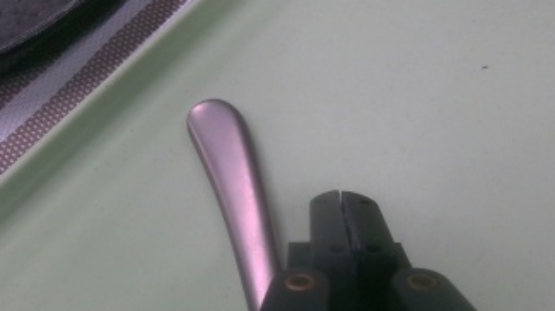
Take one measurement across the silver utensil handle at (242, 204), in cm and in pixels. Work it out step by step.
Real size ≈ 1.5 cm
Endpoints: (222, 211), (266, 196)
Apparent size = √((266 − 222)² + (211 − 196)²) = 46 px
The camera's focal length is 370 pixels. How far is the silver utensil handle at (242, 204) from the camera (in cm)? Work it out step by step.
Depth = focal length × real size / apparent size = 370 × 1.5 / 46 = 12.1 cm
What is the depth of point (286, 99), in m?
0.130
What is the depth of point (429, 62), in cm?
13.5
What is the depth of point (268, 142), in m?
0.126
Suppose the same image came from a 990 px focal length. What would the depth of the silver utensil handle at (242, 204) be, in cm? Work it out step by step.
Depth = focal length × real size / apparent size = 990 × 1.5 / 46 = 32.3 cm
